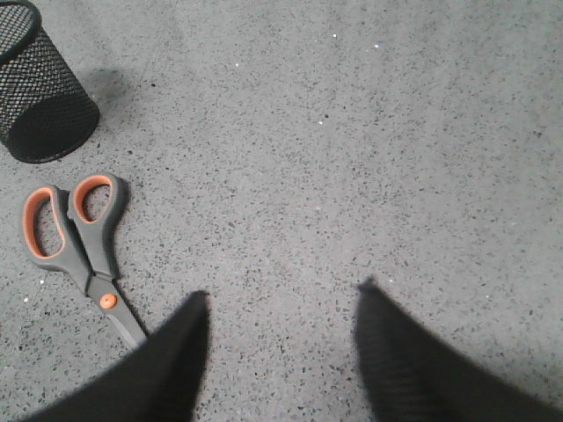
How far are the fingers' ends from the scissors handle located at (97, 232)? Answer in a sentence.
Distance from the claw tips to the scissors handle located at (97, 232) is estimated at 23.1 cm.
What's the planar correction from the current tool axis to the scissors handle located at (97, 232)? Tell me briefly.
Move 13.1 cm left and 5.7 cm down.
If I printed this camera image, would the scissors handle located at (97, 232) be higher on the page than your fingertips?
Yes.
